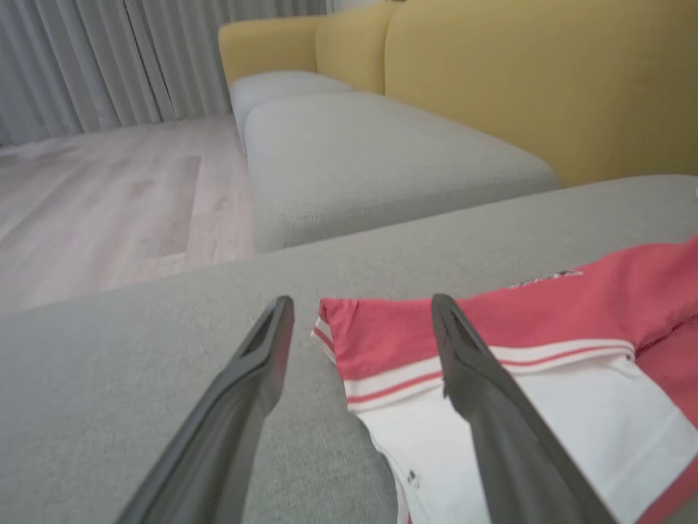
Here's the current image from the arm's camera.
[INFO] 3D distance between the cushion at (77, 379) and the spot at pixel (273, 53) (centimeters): 262
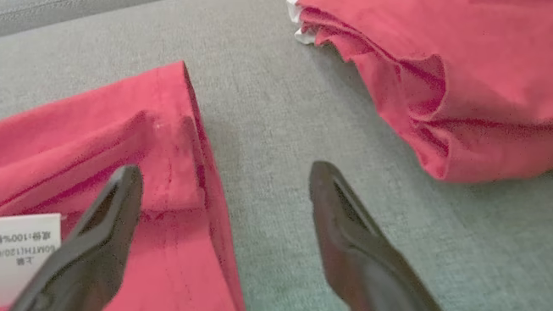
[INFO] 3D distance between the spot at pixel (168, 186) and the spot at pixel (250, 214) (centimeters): 4
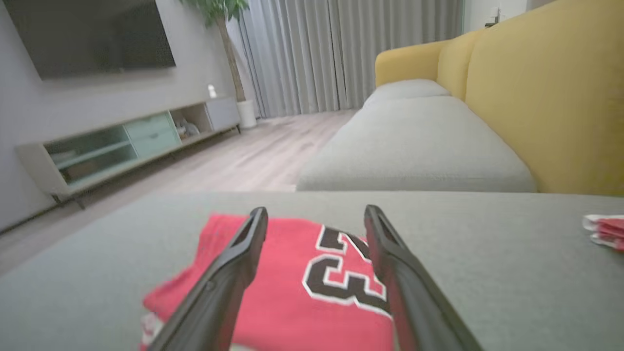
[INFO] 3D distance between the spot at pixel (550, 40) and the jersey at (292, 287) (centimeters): 76
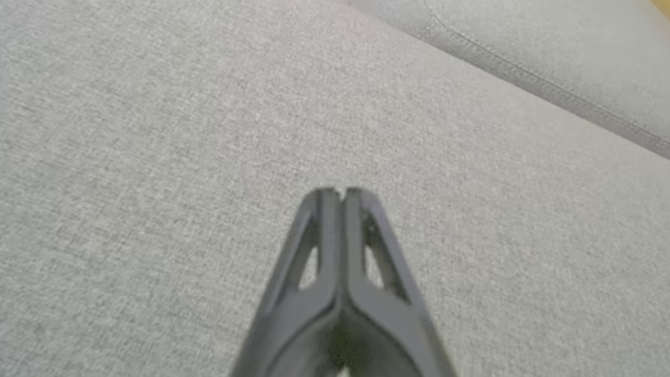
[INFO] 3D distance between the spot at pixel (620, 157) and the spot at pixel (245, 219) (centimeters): 30
